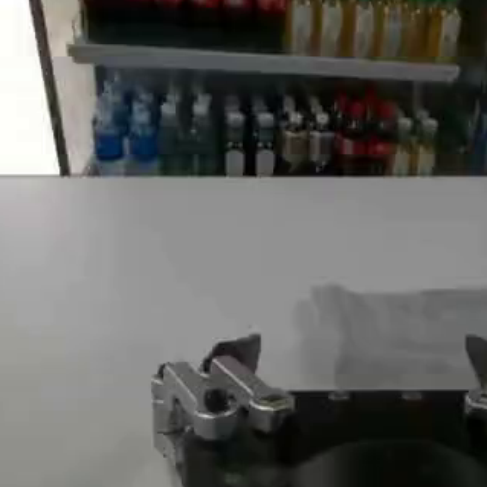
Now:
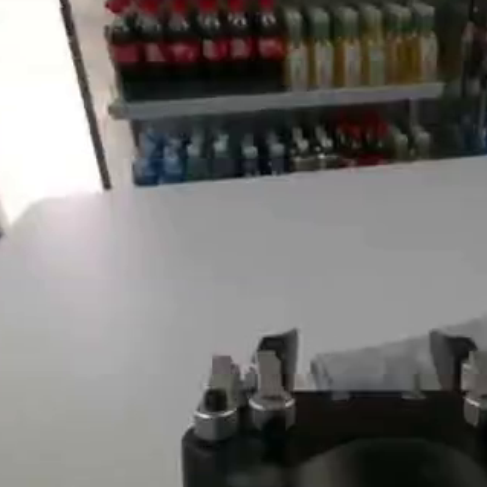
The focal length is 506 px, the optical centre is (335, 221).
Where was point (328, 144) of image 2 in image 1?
[324, 119]
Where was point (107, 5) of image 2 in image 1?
out of view
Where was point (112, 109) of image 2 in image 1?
[72, 49]
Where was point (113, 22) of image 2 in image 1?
out of view
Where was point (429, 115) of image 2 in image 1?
[436, 98]
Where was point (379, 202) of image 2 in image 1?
[439, 236]
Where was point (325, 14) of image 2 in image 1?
out of view
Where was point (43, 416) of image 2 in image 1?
out of view
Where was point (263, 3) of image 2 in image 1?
out of view
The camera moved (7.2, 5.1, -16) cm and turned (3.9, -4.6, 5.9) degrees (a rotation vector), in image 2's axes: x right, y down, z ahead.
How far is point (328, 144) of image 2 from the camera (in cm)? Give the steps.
In image 1: (324, 119)
Lens distortion: small
With the camera's turn undone = (324, 119) rotated by (-3.9, 4.6, -5.9) degrees = (356, 154)
Shift in x = 356 − 328 = 28 px
Pixels from centre = 356 − 335 = 21 px
Depth = (focal length × move right − pixels from centre × move ahead) / shift = (506 × 7.2 − 21 × (-16)) / 28 = (3643.2 − (-336)) / 28 = 3979.2 / 28 = 142.1 cm
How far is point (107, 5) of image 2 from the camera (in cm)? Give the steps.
In image 1: out of view, so can't triangulate
Depth by eye ≈ 123.3 cm
